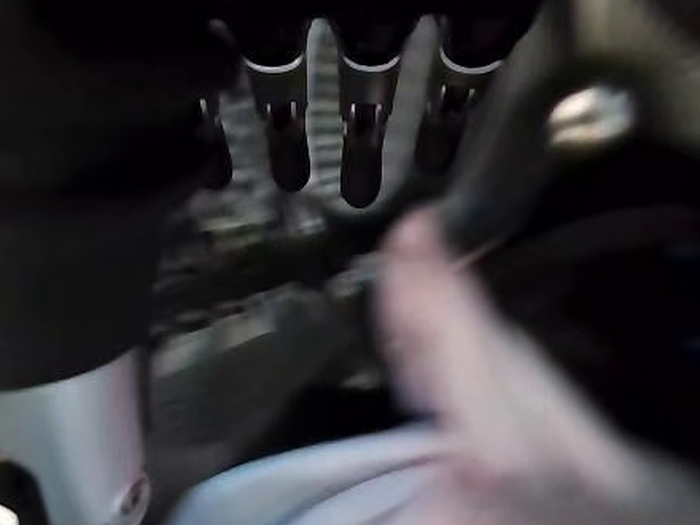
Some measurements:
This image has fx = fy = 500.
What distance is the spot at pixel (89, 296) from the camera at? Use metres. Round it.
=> 0.07 meters.
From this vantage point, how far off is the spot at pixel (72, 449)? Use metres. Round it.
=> 0.08 meters.
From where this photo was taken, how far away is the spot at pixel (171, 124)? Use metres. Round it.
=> 0.06 meters.
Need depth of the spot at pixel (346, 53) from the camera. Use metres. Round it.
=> 0.10 meters.
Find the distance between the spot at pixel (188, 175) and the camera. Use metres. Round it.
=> 0.07 meters.
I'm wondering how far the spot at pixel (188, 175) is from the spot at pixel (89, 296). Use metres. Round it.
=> 0.02 meters.
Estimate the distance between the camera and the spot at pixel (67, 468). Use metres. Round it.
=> 0.08 meters.
